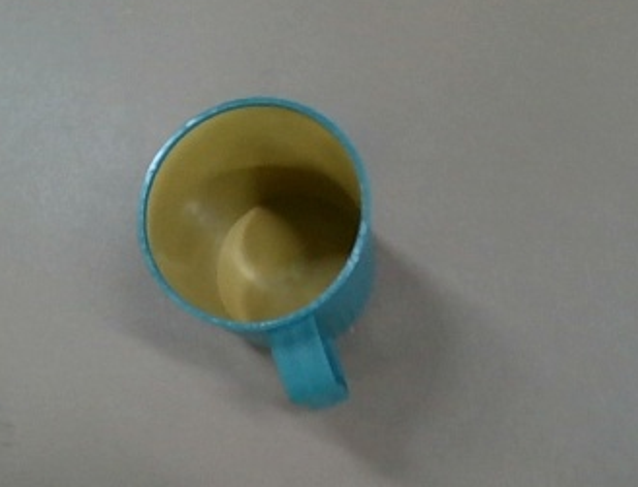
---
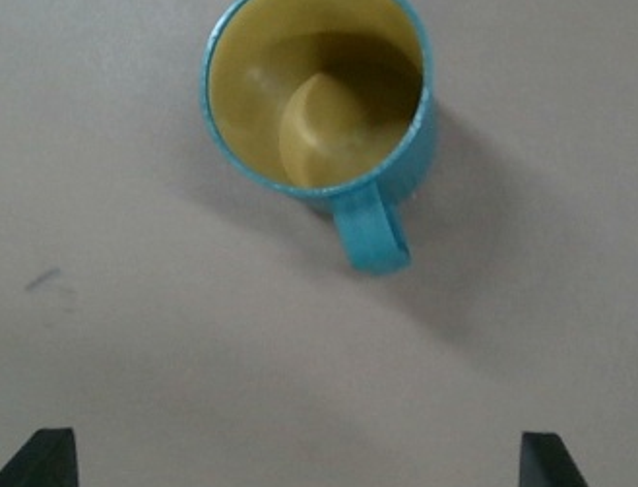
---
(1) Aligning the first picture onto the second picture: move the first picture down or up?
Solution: Up
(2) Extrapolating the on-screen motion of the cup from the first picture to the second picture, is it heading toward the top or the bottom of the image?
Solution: The top
